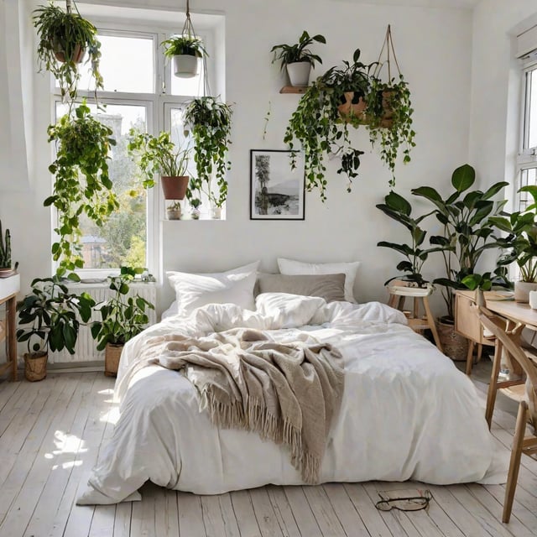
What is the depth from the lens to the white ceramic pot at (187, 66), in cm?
459.8
